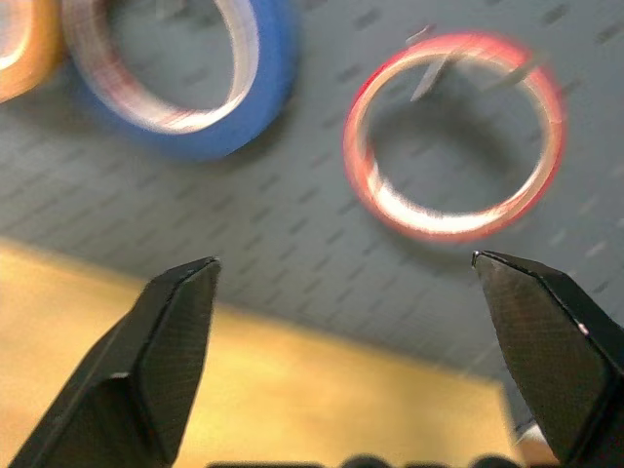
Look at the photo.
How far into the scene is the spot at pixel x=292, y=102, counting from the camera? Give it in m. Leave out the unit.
0.190
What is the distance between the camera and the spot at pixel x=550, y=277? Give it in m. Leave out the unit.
0.079
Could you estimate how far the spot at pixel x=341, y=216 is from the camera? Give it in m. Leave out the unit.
0.230
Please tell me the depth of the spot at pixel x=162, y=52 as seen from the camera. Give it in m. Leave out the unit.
0.185
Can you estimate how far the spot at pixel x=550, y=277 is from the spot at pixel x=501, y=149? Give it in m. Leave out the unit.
0.126
